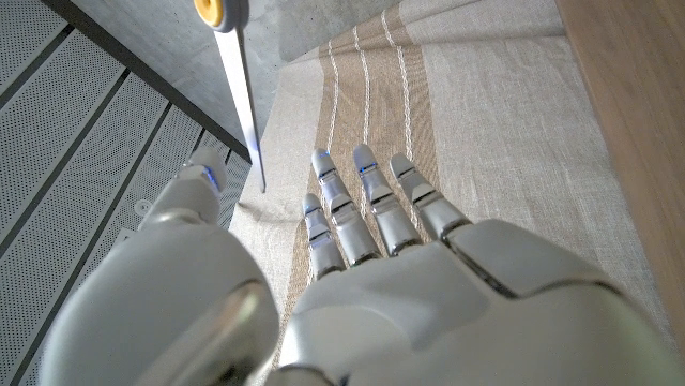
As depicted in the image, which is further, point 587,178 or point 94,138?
point 94,138

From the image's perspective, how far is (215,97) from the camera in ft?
4.260

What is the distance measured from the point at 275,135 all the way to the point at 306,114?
12.7 centimetres

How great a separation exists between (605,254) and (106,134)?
5.140ft

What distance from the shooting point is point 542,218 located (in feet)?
1.225

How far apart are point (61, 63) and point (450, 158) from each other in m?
1.442

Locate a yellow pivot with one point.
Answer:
(210, 11)

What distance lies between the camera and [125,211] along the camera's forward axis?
1.069 m

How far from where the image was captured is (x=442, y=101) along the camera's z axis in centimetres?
54.7

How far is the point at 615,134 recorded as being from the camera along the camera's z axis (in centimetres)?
34.7

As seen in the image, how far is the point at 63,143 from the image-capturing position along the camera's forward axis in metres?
0.920

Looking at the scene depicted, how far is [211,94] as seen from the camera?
1.289m

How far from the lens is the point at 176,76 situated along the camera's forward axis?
3.990ft

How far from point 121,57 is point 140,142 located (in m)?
0.353

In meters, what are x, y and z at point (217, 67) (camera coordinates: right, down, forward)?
(-0.560, -0.568, 1.121)

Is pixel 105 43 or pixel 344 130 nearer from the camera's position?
pixel 344 130

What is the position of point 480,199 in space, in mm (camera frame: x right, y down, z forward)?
(255, 2, 426)
